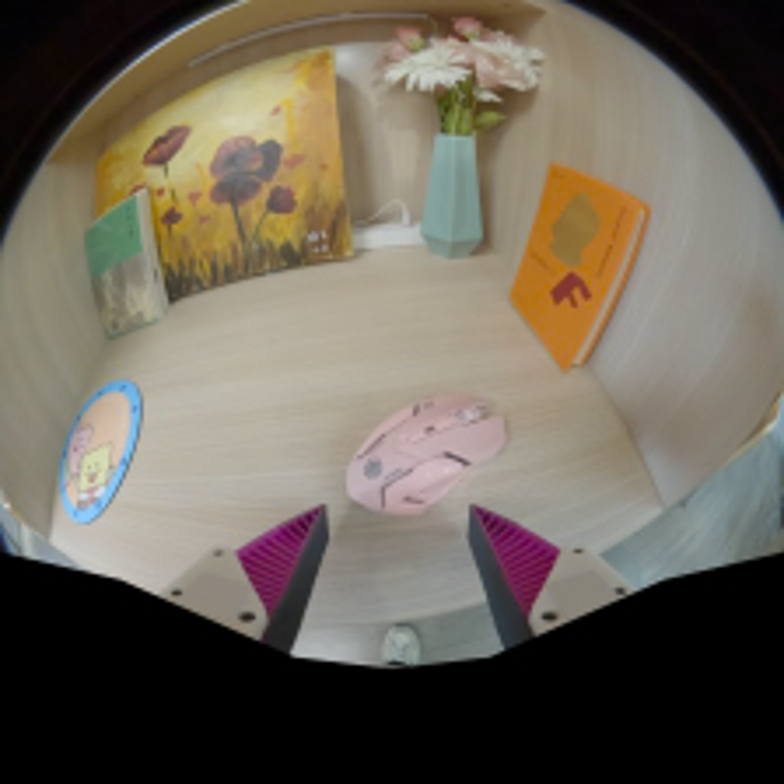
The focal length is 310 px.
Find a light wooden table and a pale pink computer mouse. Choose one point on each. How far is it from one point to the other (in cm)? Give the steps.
Light wooden table: pixel (281, 386), depth: about 28.0 cm
Pale pink computer mouse: pixel (428, 449), depth: about 18.9 cm
Difference in the image plane: about 13.5 cm
Depth difference = 28.0 - 18.9 = 9.1 cm
Distance = sqrt(difference in the image plane^2 + depth difference^2) = sqrt(13.5^2 + 9.1^2) = 16.3 cm
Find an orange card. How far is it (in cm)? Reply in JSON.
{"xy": [575, 260], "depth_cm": 22.8}
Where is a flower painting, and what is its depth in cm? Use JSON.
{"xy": [232, 169], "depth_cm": 30.9}
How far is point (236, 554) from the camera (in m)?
0.094
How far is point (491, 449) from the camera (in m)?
0.202
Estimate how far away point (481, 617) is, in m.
0.689
